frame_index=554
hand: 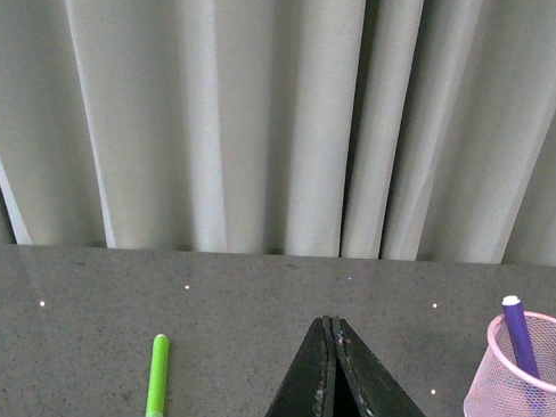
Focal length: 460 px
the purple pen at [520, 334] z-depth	370 mm
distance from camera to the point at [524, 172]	571 mm
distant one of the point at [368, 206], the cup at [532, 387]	The point at [368, 206]
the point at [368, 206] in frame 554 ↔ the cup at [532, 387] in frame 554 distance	317 mm
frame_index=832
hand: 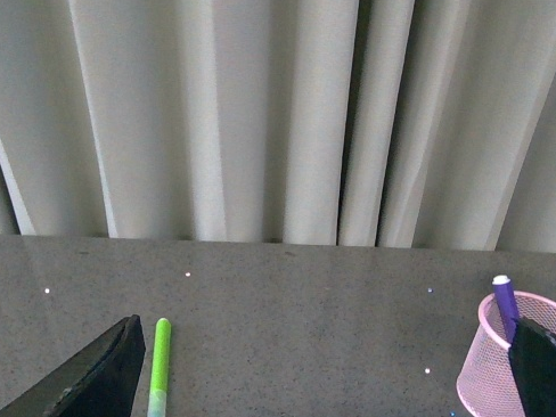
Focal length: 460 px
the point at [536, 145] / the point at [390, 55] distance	264 mm
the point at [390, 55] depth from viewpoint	527 mm
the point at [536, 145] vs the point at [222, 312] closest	The point at [222, 312]
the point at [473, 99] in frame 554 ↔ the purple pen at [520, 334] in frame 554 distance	319 mm
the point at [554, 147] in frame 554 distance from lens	600 mm
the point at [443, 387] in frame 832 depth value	434 mm
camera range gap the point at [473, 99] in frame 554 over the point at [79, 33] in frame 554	88 mm
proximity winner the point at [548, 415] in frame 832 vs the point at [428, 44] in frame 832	The point at [548, 415] in frame 832
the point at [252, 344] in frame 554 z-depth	480 mm
